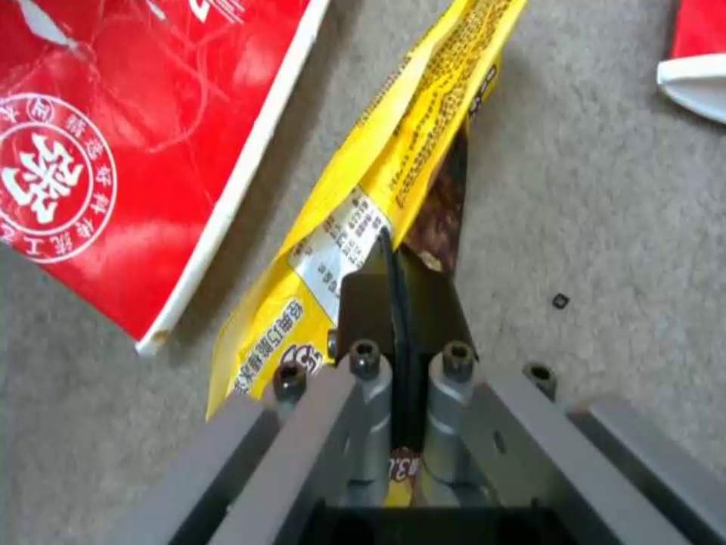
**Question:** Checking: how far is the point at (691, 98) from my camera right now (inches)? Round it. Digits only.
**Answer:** 5

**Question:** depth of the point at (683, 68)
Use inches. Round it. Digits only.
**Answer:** 5

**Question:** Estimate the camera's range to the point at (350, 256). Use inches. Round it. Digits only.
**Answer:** 5

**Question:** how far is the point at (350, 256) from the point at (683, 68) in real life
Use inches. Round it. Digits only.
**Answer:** 5

